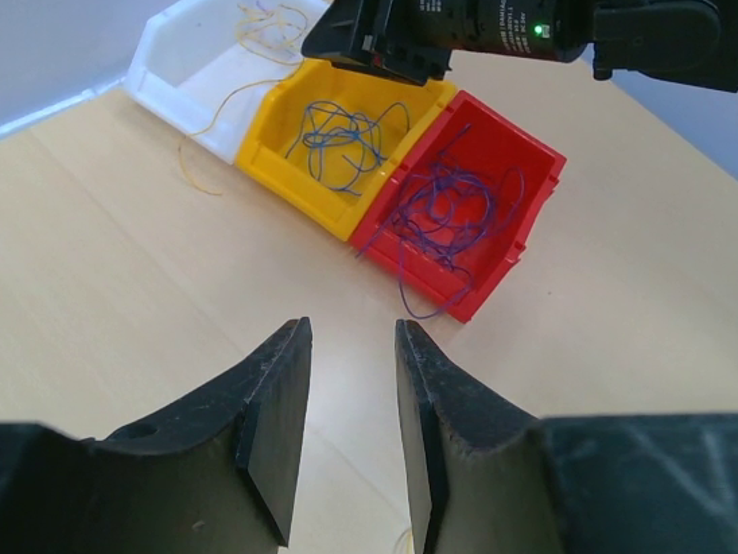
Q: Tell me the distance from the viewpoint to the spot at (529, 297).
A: 0.495 m
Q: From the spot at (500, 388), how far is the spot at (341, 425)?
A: 0.141 m
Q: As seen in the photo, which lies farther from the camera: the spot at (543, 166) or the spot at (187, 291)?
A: the spot at (543, 166)
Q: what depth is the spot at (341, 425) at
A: 0.400 m
